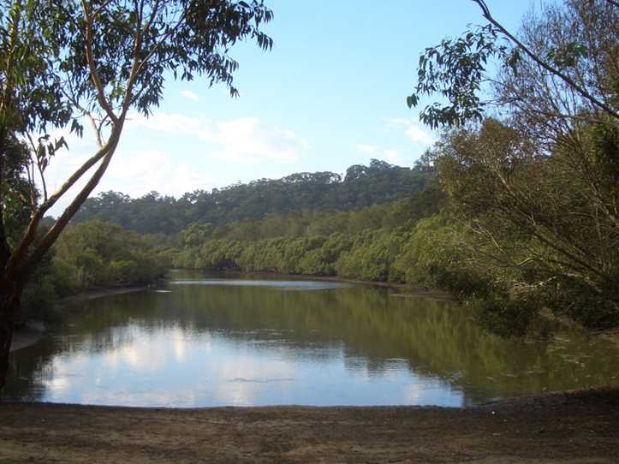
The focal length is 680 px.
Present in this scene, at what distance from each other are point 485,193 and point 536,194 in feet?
2.76

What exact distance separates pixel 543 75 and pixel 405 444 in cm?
583

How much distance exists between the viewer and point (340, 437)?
9673mm

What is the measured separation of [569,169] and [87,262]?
40601 millimetres

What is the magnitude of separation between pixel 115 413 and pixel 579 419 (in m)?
7.77

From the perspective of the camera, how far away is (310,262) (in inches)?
2960

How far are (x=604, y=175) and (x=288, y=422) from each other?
6262 millimetres

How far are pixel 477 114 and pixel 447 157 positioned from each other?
4313 millimetres

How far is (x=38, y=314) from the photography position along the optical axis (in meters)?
26.2

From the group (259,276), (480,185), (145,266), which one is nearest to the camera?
(480,185)

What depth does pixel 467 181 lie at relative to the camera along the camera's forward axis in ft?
38.9

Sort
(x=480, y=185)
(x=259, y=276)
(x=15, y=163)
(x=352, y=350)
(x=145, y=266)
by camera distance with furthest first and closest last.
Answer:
1. (x=259, y=276)
2. (x=145, y=266)
3. (x=352, y=350)
4. (x=15, y=163)
5. (x=480, y=185)

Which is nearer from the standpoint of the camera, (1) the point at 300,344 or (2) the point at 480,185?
(2) the point at 480,185

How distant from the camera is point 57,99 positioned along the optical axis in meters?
7.95

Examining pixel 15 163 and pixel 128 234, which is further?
pixel 128 234

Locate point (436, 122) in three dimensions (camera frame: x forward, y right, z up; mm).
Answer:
(8136, 1527, 1315)

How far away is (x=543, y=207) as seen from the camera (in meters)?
10.9

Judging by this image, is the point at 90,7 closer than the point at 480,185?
Yes

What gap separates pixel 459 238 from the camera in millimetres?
12091

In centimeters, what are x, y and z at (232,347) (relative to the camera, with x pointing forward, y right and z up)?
(2362, -270, -403)

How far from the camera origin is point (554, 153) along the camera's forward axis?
1099cm

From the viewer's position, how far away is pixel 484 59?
7926 millimetres

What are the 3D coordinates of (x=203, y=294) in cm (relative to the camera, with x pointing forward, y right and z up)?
(4836, -761, -451)
